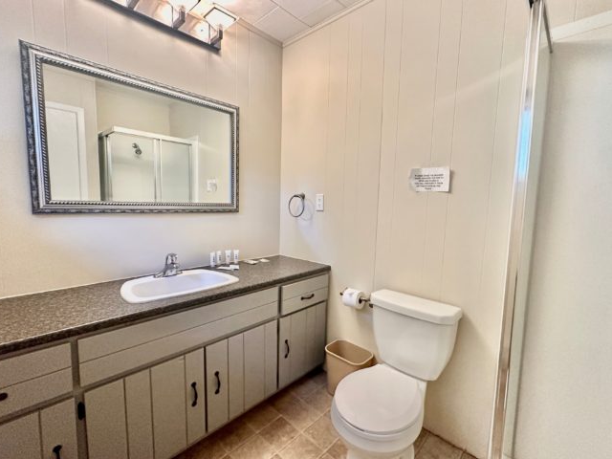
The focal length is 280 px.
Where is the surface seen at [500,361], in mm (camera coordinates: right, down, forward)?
(668, 453, 916)

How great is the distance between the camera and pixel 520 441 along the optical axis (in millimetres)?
1284

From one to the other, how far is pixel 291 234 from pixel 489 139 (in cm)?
152

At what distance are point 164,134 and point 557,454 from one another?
8.63ft

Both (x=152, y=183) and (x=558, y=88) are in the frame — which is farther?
(x=152, y=183)

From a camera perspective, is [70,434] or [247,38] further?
[247,38]

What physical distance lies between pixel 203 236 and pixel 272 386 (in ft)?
3.60

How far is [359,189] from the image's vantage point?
1.86 m

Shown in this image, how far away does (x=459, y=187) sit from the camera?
55.7 inches

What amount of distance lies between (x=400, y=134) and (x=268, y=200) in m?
1.17

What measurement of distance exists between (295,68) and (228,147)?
0.84m

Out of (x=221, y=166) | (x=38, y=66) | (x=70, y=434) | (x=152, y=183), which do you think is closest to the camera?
(x=70, y=434)

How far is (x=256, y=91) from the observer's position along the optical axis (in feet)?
7.12

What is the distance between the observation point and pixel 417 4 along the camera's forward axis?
4.96ft

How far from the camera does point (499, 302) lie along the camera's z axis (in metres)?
1.32

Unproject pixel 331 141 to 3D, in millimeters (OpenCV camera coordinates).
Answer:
(190, -636, 1988)

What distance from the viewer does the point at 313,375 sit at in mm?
2114

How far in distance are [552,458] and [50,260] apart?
2.54 m

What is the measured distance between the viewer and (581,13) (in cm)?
105

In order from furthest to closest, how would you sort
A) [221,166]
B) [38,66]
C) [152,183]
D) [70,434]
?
1. [221,166]
2. [152,183]
3. [38,66]
4. [70,434]

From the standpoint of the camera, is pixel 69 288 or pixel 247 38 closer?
pixel 69 288

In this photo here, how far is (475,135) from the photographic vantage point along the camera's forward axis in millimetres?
1350

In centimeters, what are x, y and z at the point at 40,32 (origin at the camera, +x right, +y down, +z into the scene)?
(-123, -92, 135)
